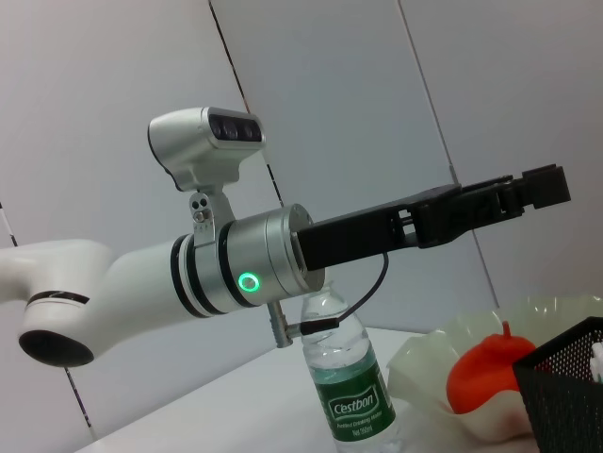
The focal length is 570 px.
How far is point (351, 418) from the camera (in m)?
0.485
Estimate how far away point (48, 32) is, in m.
0.838
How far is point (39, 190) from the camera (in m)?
0.821
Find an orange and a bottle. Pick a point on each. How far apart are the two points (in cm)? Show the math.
Orange: pixel (489, 367), depth: about 47.5 cm
Bottle: pixel (350, 386), depth: about 48.2 cm
Gap across the image: about 11.5 cm
Depth gap = 48.2 - 47.5 = 0.7 cm
Straight-line distance = sqrt(gap across the image^2 + depth gap^2) = sqrt(11.5^2 + 0.7^2) = 11.5 cm
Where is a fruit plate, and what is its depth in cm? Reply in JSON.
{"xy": [443, 354], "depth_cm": 58.7}
